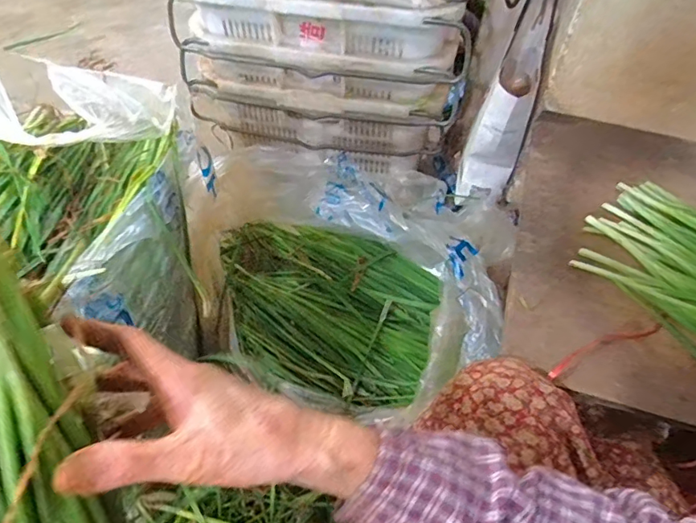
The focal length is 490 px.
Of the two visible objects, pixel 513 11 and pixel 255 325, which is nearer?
pixel 255 325

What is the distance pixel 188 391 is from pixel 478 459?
0.175 meters

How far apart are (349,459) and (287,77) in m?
0.747

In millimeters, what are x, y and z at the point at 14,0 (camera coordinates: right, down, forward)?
(-1243, -971, 1830)

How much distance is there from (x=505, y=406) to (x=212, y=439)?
0.282m

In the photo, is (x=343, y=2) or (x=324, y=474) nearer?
(x=324, y=474)

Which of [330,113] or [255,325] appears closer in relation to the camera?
[255,325]

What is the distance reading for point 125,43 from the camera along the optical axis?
1.559 m

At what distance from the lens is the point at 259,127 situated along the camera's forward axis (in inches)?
37.75

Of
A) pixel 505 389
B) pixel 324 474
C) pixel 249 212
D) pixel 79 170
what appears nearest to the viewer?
pixel 324 474

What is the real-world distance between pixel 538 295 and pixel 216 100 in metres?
0.689

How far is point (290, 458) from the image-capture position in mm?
246

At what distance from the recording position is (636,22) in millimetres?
617

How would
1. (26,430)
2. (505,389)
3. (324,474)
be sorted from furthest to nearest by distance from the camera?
1. (505,389)
2. (324,474)
3. (26,430)

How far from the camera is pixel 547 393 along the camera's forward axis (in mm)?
433

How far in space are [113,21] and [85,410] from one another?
1.737 meters

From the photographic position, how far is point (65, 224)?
1.804ft

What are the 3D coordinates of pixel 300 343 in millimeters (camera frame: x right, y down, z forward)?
(-74, 128, 756)

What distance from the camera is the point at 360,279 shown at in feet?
2.722

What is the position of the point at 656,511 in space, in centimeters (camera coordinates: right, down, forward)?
(18.4, 14.9, 28.8)

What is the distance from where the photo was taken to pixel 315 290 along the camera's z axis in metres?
0.824

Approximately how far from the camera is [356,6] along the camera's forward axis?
73.4 cm

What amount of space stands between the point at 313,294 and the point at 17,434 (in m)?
0.612
